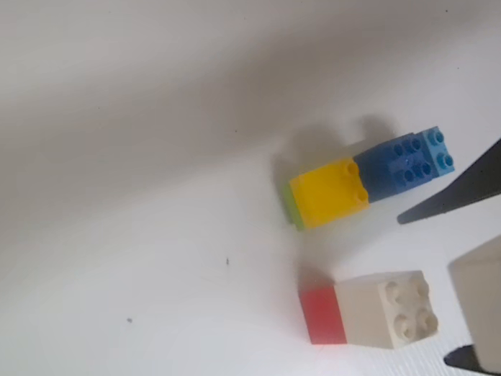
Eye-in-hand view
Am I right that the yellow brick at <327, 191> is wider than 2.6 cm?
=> Yes
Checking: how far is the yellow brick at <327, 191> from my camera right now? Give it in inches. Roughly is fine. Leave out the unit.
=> 12
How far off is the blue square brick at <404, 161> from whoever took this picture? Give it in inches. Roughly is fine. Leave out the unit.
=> 12
